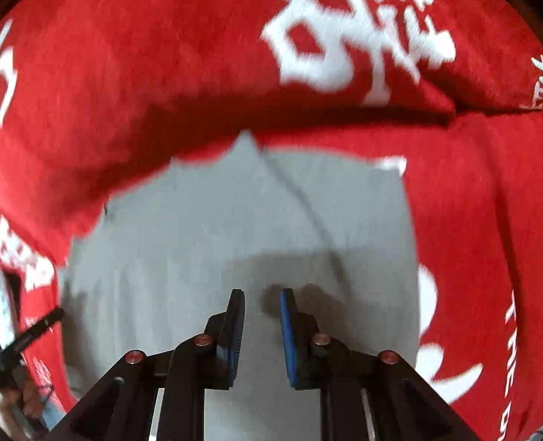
Which is the more faraway one, the spot at (262, 286) or the spot at (149, 199)? Answer: I'd go with the spot at (149, 199).
Tell me the distance from the camera to the spot at (439, 214). Answer: Somewhere near 14.2 centimetres.
Figure out whether the spot at (112, 357) or the spot at (196, 414) is nearer the camera. Answer: Looks like the spot at (196, 414).
Tell me how far into the scene the spot at (436, 257) sits, measured from the camera. Answer: Roughly 13.2 centimetres.
dist the spot at (436, 257) to the spot at (262, 286)? Answer: My estimate is 13.0 centimetres.
